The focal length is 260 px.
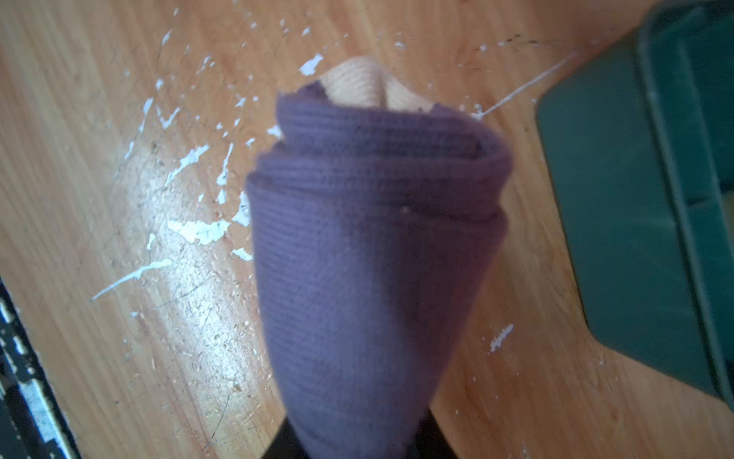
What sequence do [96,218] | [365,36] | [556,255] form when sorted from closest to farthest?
[96,218], [365,36], [556,255]

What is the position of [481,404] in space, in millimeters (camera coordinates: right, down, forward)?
(100, 138, 207)

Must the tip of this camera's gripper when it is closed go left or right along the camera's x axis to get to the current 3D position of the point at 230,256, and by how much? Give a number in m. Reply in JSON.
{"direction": "left", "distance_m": 0.089}

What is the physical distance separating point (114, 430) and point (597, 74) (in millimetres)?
383

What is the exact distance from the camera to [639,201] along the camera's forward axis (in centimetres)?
16.3

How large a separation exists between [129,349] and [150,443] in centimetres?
5.9

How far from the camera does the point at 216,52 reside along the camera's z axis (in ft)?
0.603

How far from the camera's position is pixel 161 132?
17.6 cm

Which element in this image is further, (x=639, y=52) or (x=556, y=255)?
(x=556, y=255)

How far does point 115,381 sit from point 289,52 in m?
0.242

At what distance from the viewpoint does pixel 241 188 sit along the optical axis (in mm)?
182

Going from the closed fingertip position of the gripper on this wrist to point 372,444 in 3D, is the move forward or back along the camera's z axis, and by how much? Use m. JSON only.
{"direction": "back", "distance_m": 0.040}

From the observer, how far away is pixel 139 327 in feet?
0.553

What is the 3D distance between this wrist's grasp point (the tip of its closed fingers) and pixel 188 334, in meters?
0.140

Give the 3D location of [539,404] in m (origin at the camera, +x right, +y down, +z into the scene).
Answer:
(0.153, 0.145, 0.216)

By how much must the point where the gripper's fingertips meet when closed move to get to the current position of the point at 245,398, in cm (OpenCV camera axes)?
(-7.7, 6.5, 8.3)

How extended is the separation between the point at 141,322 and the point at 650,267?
334 millimetres

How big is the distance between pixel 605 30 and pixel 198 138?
37.2 cm

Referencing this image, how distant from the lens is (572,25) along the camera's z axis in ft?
0.779

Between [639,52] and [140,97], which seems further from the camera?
[140,97]

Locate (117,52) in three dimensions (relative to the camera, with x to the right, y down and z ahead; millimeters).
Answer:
(-163, -107, 173)

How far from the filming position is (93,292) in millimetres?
165

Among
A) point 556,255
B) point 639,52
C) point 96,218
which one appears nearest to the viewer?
point 639,52

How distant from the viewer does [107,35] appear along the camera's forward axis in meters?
0.173

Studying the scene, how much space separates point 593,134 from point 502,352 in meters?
0.169

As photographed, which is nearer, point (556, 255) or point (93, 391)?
point (93, 391)

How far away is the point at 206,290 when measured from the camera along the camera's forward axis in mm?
176
